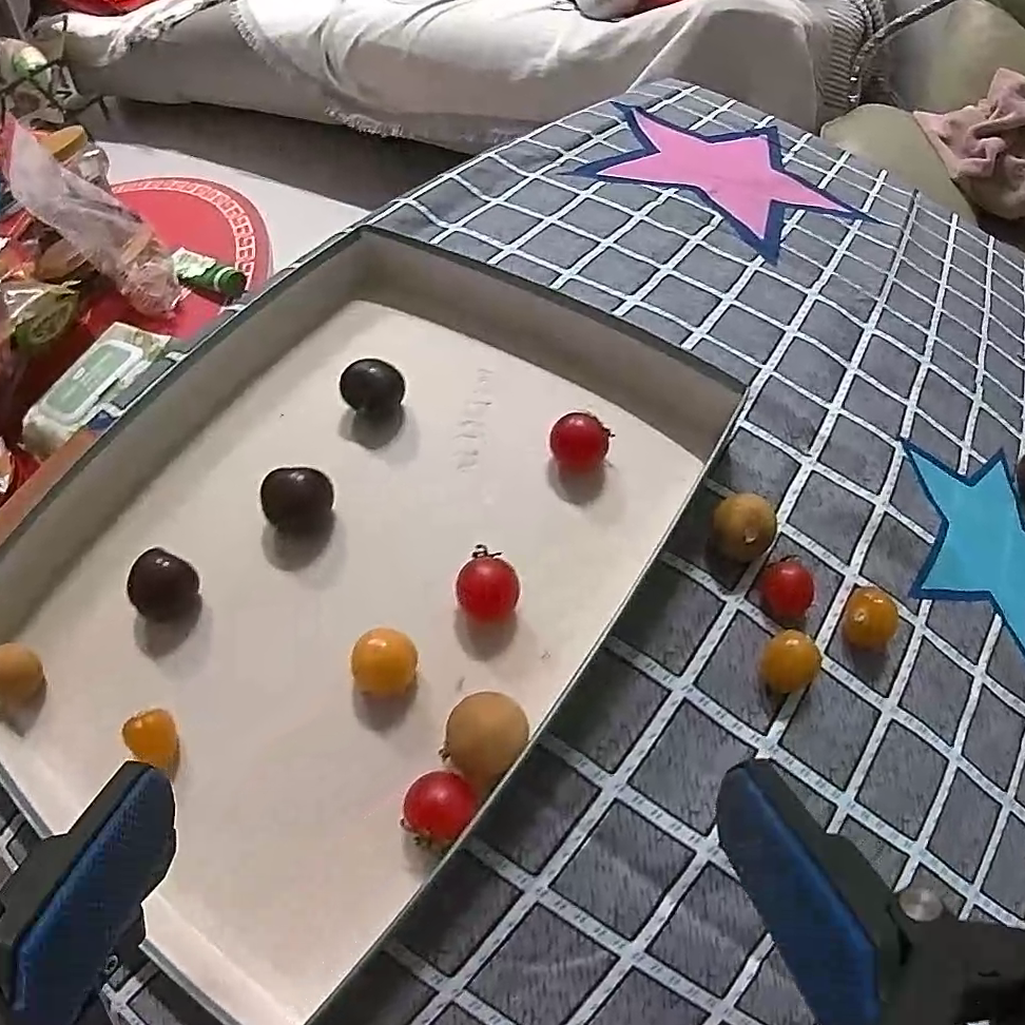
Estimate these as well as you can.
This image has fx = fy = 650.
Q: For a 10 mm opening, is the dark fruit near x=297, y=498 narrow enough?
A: no
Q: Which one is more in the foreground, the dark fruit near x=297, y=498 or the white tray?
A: Looks like the white tray.
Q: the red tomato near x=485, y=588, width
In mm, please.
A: Around 22 mm, I'd say.
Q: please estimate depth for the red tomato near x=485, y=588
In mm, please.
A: Approximately 216 mm.
